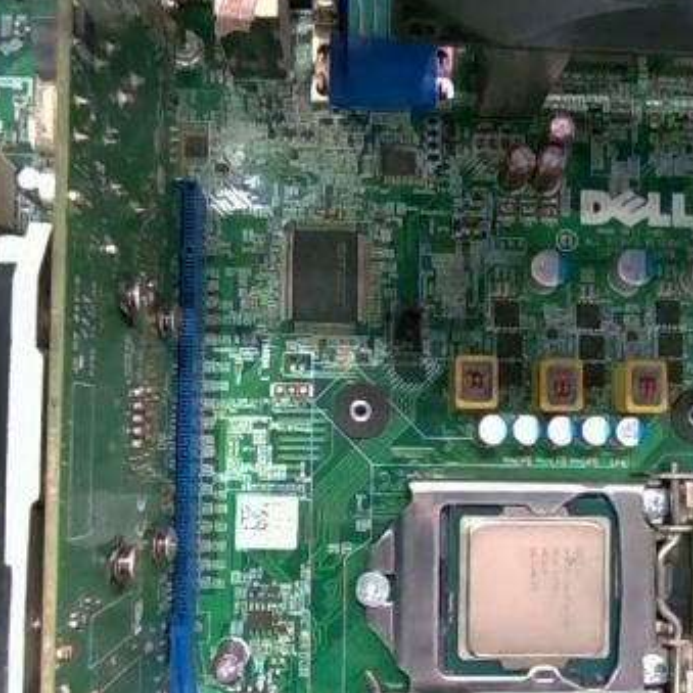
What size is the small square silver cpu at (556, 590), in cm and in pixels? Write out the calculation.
Actual size ≈ 3.2 cm
Edges: (460, 590), (612, 590)
Size in the image = 612 - 460 = 152 px
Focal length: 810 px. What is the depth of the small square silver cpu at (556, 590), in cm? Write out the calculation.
Depth = focal length × actual size / size in the image = 810 × 3.2 / 152 = 17.1 cm
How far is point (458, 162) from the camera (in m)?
0.180
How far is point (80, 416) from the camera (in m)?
0.107
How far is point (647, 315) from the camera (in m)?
0.181
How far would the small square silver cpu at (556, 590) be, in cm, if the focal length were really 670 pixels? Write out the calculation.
Depth = focal length × actual size / size in the image = 670 × 3.2 / 152 = 14.1 cm
